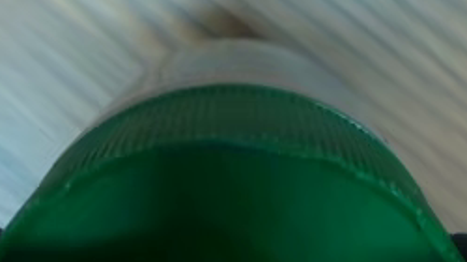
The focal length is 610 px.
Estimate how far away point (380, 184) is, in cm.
6.9
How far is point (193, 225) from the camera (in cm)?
6.9
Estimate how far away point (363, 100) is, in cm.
19.9
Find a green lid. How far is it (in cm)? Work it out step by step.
Location: (225, 249)
Edge pixels: (4, 232), (445, 232)
Apparent span = 445 - 4 = 441 px
Physical span: about 5.1 cm
Depth = focal length * physical span / apparent span = 610 * 5.1 / 441 = 7.1 cm
